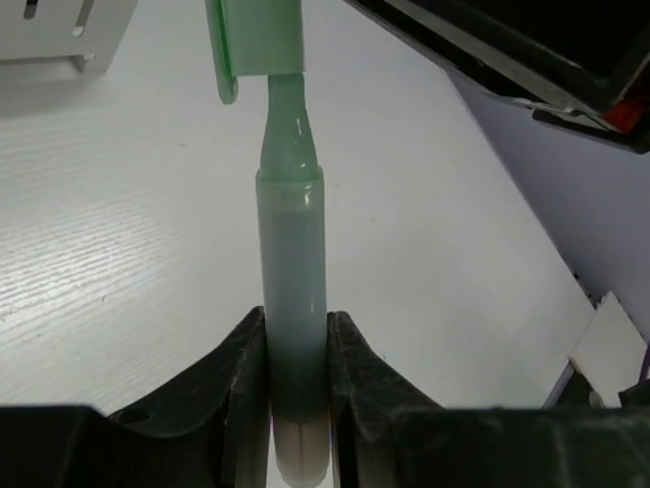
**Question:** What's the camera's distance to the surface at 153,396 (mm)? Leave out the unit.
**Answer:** 82

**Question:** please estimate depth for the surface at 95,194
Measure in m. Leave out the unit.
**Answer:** 0.310

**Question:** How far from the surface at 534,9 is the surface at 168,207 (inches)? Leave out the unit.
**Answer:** 11.4

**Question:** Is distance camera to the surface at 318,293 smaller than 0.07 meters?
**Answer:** no

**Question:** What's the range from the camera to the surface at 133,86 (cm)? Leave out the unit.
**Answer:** 36.4

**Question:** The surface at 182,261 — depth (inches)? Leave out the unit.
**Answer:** 12.8

